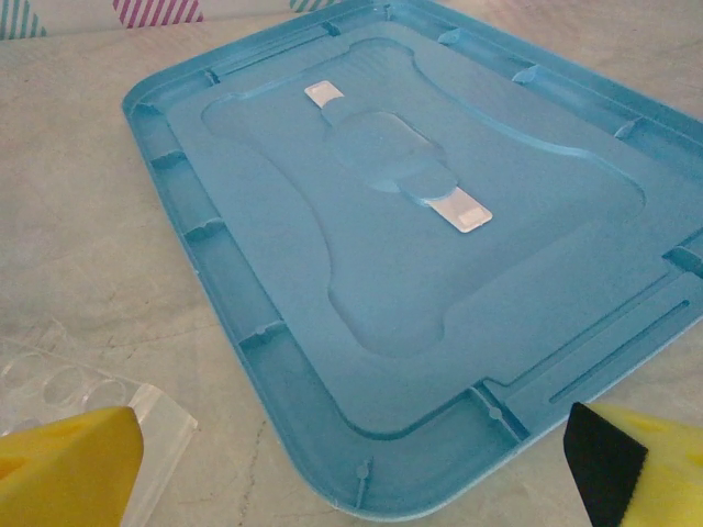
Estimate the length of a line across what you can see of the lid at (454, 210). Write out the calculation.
Actual size ≈ 24.7 cm
Edges: (224, 326), (664, 106)
Apparent size = √((664 − 224)² + (326 − 106)²) = 492 px
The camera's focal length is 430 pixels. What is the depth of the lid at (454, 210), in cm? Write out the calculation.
Distance from the camera = focal length × actual size / apparent size = 430 × 24.7 / 492 = 21.6 cm
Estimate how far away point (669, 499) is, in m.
0.065
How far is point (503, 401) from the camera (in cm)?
15.1
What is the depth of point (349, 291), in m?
0.189
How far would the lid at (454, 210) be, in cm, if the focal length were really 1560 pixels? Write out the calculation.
Distance from the camera = focal length × actual size / apparent size = 1560 × 24.7 / 492 = 78.3 cm
